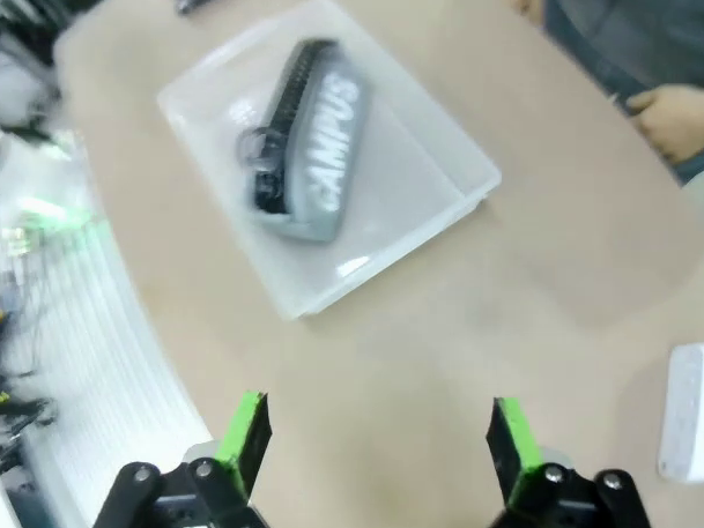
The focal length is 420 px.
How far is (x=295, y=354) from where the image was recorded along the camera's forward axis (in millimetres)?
396

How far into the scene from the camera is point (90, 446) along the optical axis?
0.549m

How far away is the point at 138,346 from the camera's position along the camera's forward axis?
57.4 centimetres

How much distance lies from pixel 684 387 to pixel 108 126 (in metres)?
0.773

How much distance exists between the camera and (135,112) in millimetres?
502

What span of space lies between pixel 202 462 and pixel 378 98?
1.402 ft

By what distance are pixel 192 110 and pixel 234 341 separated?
0.853ft

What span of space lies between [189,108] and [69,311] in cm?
43.9

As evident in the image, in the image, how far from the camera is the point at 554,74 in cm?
42.7

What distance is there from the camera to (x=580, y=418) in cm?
34.0

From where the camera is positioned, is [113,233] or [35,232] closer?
[113,233]

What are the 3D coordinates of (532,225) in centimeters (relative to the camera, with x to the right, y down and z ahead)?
(18.0, -3.9, 39.0)

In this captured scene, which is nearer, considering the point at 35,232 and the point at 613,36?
the point at 613,36

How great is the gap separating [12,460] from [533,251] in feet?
3.088

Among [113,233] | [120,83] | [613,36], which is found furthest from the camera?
[120,83]

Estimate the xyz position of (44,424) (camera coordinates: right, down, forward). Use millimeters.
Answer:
(-558, 284, 570)

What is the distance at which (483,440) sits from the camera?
35.2cm

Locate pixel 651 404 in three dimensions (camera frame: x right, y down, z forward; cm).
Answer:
(30.3, 14.0, 32.9)

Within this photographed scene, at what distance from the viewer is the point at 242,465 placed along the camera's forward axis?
104mm

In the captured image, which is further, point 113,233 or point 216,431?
point 113,233

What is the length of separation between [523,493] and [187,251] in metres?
0.423

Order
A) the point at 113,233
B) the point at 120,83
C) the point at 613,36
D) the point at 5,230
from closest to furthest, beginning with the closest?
the point at 613,36
the point at 113,233
the point at 120,83
the point at 5,230

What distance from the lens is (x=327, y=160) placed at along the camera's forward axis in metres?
0.392
